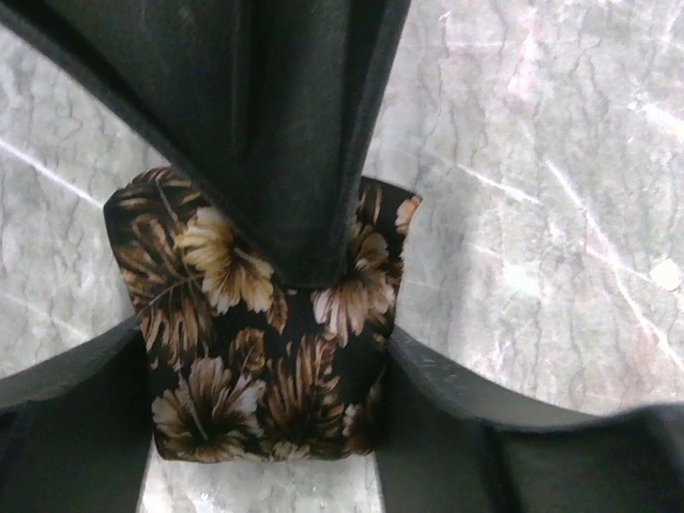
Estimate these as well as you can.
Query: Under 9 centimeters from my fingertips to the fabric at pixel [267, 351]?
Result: Yes
